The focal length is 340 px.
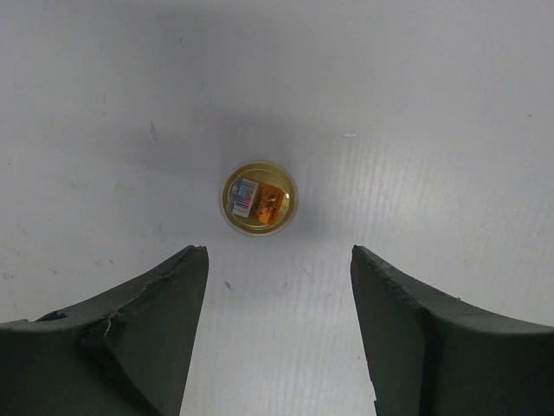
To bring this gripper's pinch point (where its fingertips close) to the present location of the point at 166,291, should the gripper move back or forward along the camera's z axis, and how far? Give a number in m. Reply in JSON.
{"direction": "back", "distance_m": 0.051}

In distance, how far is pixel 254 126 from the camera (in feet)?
0.560

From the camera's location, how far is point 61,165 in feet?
0.568

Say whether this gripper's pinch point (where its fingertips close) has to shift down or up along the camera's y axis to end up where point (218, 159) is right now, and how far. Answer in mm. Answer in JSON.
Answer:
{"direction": "up", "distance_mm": 44}

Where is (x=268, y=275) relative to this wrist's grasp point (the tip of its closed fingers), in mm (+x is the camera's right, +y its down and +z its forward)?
(-5, 17, 39)

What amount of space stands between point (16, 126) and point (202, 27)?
105 mm

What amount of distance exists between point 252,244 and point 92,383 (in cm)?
12.4

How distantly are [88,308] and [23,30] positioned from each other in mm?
155

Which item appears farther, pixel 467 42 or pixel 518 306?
pixel 518 306

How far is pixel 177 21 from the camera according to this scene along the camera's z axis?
15.9 centimetres

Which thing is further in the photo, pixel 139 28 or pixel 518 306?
pixel 518 306

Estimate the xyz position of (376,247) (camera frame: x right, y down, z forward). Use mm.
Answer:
(55, 20, 186)

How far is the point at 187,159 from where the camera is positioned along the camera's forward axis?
6.84 inches

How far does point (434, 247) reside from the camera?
0.187 m

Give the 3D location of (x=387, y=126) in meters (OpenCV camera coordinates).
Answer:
(0.056, -0.043, 0.172)

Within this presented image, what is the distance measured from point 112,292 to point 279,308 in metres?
0.117

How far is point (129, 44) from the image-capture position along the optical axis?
6.34 inches

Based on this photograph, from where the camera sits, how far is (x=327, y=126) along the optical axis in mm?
171

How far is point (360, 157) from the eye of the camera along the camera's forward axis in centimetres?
17.5

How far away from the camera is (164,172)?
0.175 meters

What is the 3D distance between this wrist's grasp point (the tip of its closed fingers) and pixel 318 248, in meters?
0.043

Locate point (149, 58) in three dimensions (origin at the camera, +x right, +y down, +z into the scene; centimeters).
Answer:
(-6.2, -7.4, 16.3)

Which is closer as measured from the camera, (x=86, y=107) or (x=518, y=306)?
(x=86, y=107)

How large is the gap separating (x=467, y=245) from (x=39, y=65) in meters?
0.240

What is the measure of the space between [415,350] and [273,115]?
127 millimetres
